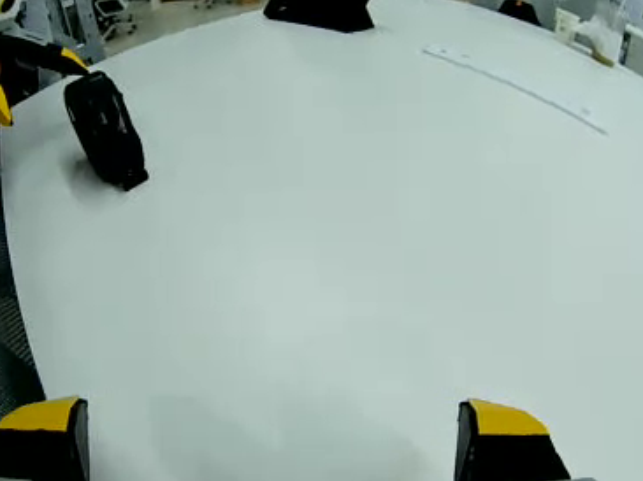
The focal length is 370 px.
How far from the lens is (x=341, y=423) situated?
0.156 m

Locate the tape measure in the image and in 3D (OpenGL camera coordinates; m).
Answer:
[108,130], at (-0.174, 0.090, -0.260)

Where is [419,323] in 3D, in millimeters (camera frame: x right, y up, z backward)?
(52, -44, -190)

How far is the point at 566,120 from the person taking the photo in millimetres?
343

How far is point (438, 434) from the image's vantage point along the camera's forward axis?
0.151m

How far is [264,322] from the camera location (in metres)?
0.191

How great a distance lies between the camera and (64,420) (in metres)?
0.079

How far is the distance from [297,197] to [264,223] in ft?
0.107

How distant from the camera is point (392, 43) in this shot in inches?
18.62

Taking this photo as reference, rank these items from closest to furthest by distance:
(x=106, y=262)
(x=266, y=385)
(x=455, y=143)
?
(x=266, y=385)
(x=106, y=262)
(x=455, y=143)

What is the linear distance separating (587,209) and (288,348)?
25.7 cm

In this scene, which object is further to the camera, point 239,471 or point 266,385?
point 266,385

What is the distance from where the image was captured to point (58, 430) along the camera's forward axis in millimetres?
75

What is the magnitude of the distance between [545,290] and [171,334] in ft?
0.727

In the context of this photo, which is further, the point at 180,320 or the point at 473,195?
the point at 473,195

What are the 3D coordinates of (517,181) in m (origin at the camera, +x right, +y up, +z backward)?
(0.159, 0.044, -0.268)

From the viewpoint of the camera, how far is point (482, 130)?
31.6 centimetres

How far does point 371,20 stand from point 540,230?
487mm
